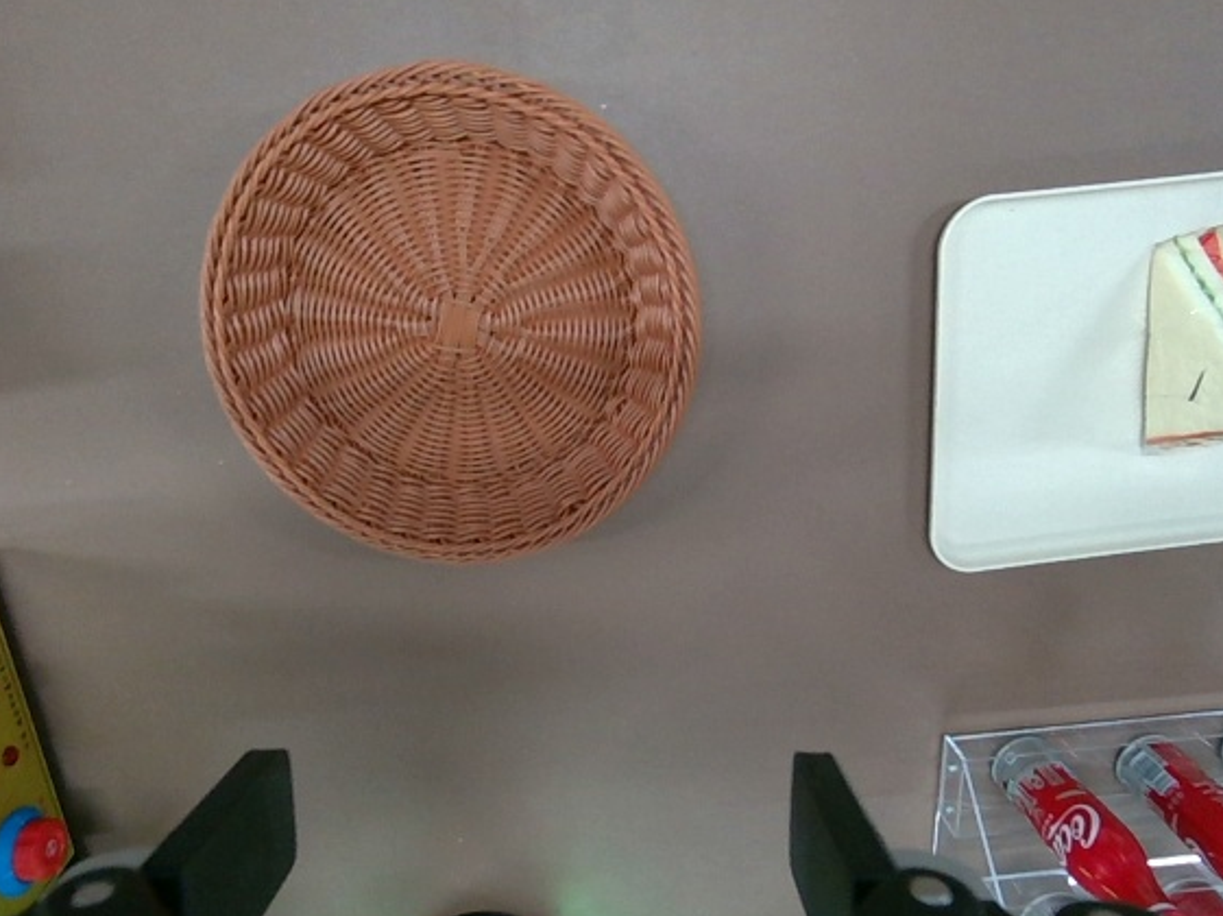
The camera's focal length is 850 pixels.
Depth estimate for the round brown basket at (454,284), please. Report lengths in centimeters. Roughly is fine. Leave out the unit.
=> 53
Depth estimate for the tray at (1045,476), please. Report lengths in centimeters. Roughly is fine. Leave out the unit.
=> 61
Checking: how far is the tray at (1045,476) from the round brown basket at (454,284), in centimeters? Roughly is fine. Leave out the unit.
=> 44
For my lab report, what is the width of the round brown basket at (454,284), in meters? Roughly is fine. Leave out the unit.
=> 0.29
